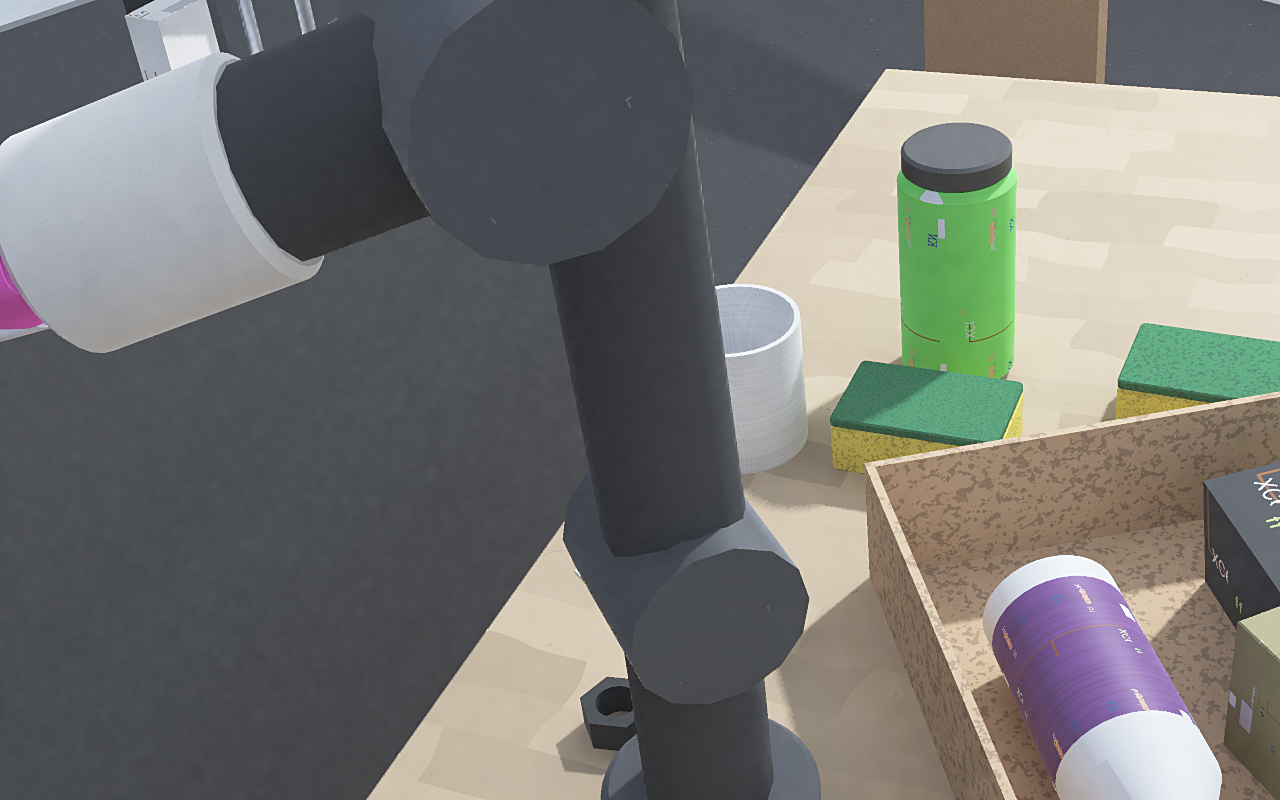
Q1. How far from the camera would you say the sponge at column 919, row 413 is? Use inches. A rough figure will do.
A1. 38 inches

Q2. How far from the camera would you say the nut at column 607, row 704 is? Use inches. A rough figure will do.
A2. 33 inches

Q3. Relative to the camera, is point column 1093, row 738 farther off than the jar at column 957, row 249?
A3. nope

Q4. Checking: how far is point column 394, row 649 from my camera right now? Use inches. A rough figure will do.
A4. 49 inches

